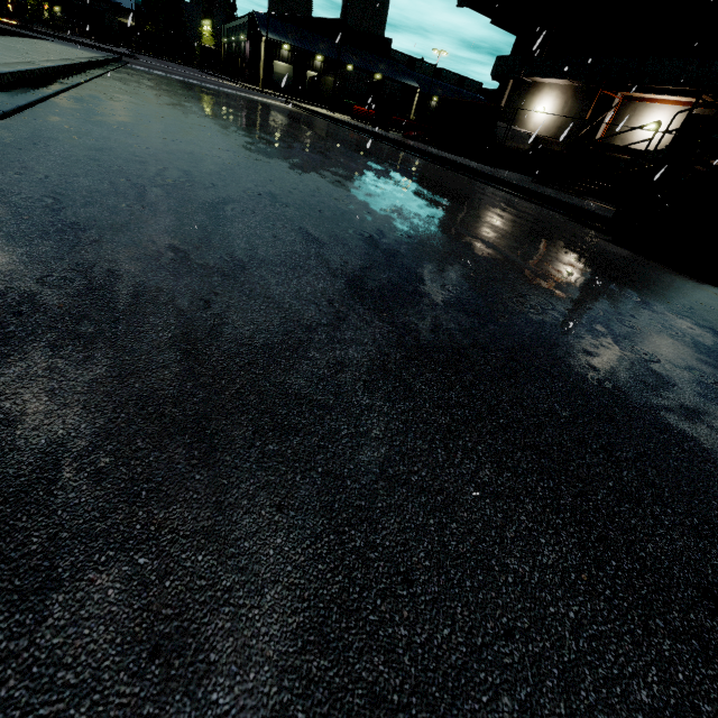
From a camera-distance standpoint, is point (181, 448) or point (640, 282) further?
point (640, 282)

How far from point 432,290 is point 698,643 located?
2.30 meters

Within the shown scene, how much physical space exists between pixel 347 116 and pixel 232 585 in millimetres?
37212

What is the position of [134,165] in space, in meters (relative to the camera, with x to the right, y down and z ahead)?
(-2.40, -2.07, 3.83)

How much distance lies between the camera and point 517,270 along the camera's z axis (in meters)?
3.87

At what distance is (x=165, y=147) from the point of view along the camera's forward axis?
4.94 meters

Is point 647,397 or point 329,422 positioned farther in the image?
point 647,397

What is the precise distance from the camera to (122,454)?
111 centimetres

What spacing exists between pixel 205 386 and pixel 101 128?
5731 millimetres

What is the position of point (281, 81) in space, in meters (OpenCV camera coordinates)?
(-11.52, -41.04, 53.06)

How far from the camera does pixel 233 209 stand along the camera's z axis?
3.38 metres

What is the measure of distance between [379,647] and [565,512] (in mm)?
859

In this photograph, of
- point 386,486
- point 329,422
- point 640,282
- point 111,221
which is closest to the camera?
point 386,486

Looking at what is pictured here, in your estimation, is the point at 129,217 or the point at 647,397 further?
the point at 129,217

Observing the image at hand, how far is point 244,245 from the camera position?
2.71 m

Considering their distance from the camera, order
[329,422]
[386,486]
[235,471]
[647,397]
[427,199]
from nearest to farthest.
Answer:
[235,471] < [386,486] < [329,422] < [647,397] < [427,199]

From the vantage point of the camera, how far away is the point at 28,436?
109 centimetres

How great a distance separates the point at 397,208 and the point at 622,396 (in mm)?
3991

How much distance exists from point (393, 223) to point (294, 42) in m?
58.9

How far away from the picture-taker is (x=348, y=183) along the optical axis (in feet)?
19.3

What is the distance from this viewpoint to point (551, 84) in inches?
835

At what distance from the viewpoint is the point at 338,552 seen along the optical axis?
1.02 meters

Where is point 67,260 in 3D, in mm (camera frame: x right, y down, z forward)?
(-1590, -536, 1961)
